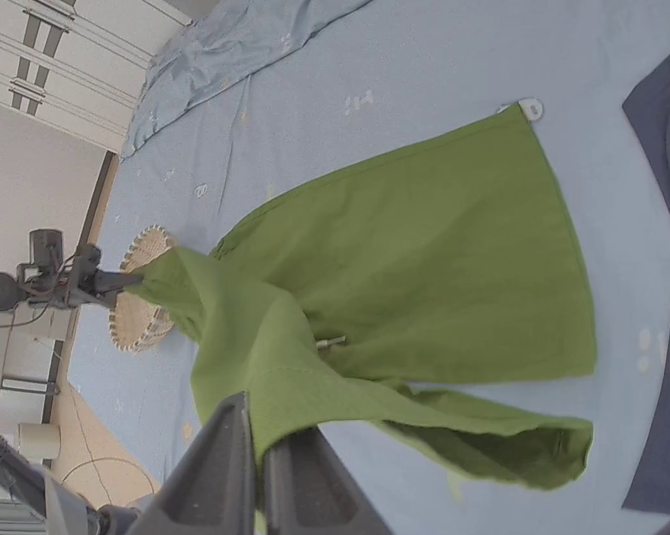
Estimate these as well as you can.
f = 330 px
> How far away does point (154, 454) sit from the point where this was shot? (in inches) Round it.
22 in
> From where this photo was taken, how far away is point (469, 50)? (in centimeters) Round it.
37 cm
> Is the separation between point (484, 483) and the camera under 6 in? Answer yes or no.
no
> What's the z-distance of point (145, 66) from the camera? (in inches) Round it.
50 in
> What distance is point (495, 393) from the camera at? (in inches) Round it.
12 in
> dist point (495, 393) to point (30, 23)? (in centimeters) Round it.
202 cm
